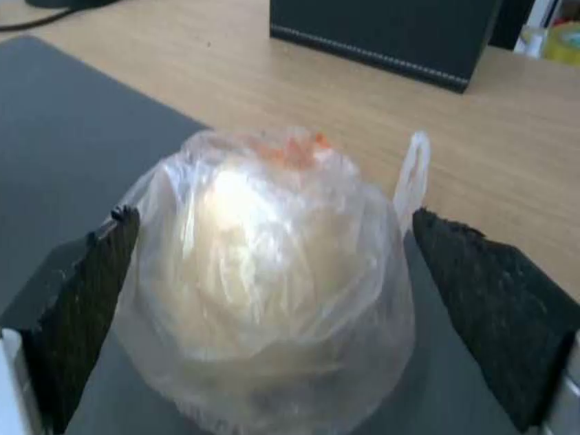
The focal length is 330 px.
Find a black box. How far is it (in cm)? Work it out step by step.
Position in the image: (415, 25)
Edge pixels: (270, 32), (491, 32)
Apparent size = 491 - 270 = 221 px
Physical size ≈ 19.4 cm
Distance from the camera = focal length · physical size / apparent size = 330 · 19.4 / 221 = 29.0 cm
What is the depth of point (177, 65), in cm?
30.7
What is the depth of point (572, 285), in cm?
15.4
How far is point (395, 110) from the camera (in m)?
0.25
